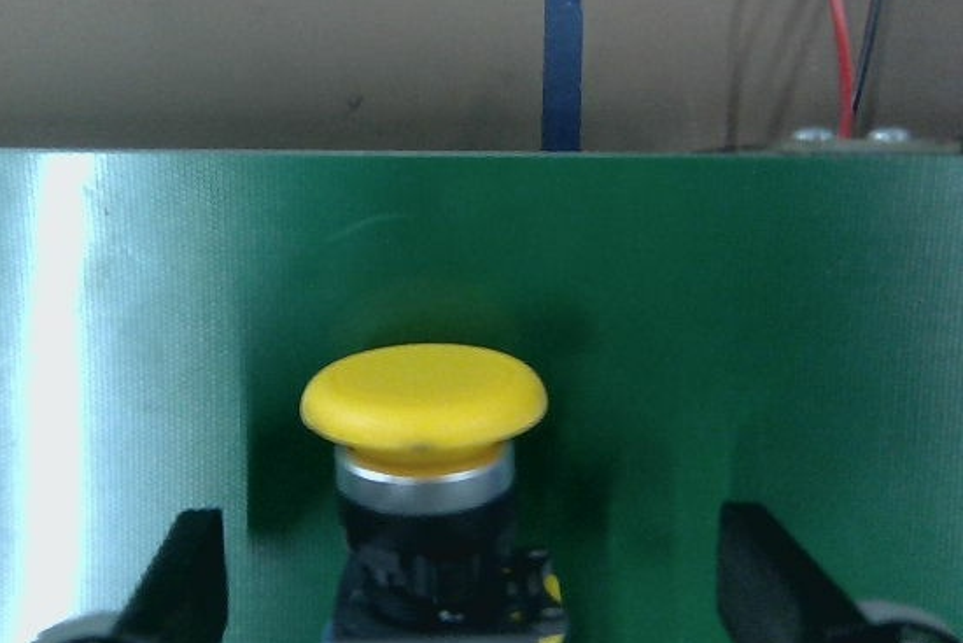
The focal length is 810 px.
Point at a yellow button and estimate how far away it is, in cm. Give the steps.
Pixel: (412, 407)
Edge pixels: (302, 409), (545, 409)
Apparent span = 545 - 302 = 243 px
Physical span ≈ 4.2 cm
Depth = focal length · physical span / apparent span = 810 · 4.2 / 243 = 14.0 cm
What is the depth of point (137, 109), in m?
0.22
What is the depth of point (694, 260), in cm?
15.0
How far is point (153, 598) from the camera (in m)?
0.11
